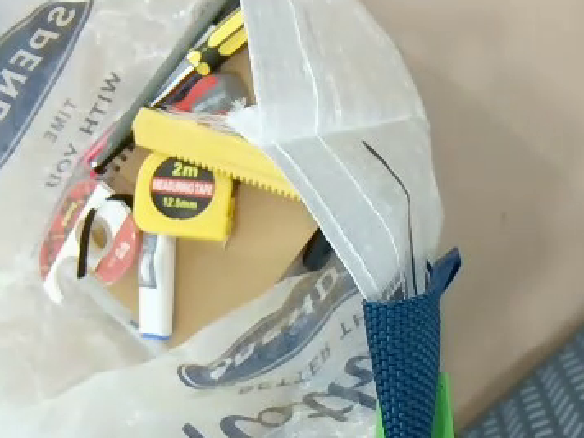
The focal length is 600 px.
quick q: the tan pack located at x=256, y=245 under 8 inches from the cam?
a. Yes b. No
b
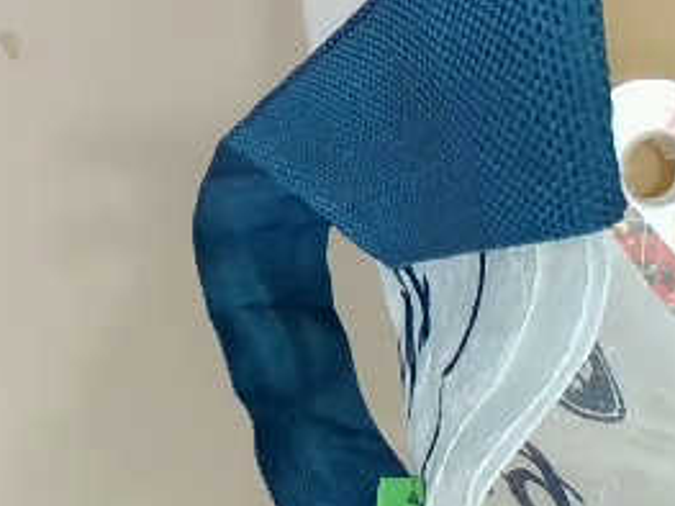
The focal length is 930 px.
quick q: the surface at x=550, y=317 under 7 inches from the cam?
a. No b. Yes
b
